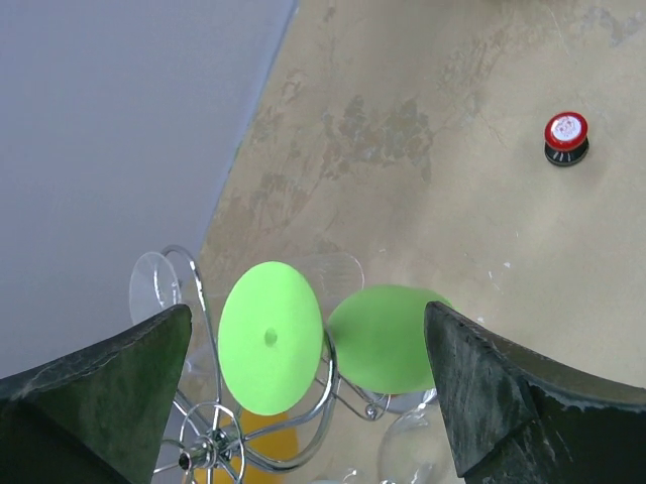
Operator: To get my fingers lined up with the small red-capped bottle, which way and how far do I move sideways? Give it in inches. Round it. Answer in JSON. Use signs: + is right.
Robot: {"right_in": 9}
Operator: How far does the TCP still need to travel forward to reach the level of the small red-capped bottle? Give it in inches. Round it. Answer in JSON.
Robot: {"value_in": 10}
